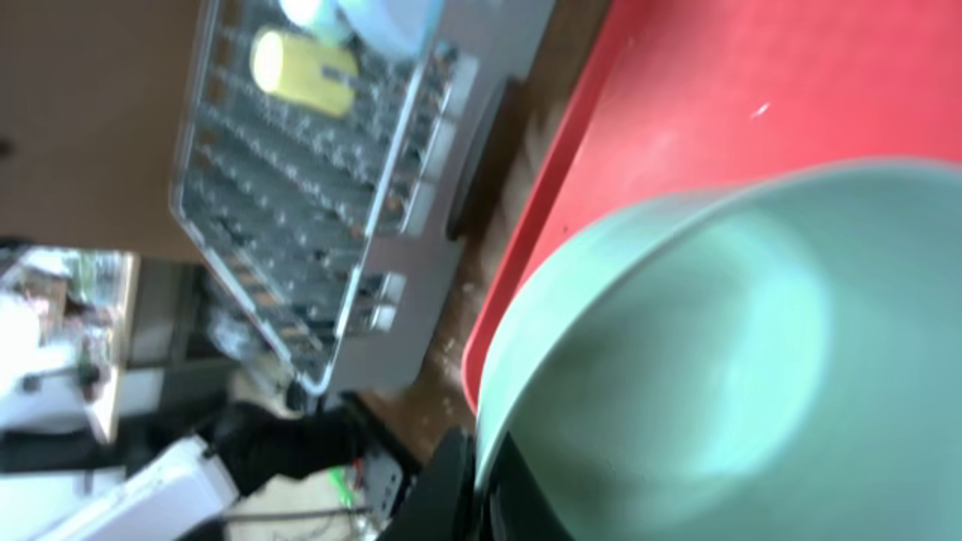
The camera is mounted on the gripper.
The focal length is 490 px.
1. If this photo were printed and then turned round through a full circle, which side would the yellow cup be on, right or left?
Left
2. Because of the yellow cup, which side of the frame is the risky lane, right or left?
Left
